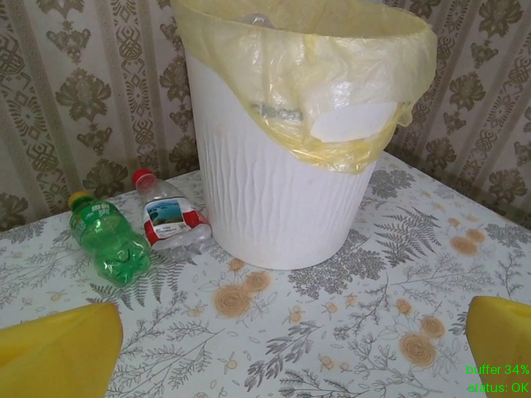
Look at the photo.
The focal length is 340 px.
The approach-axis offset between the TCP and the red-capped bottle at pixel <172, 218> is 13 in.
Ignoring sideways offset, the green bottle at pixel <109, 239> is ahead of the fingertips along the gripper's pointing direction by 10 in.
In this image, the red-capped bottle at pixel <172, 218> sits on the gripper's left.
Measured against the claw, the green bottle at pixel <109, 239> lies left.
